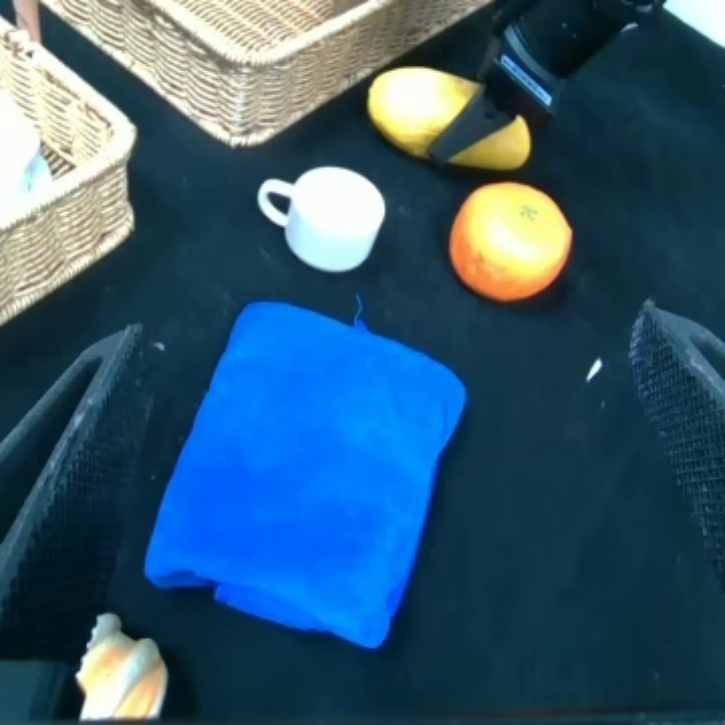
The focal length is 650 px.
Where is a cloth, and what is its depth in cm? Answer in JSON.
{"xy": [309, 474], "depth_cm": 29.3}
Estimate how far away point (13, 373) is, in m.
0.322
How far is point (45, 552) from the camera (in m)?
0.078
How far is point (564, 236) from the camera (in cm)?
39.9
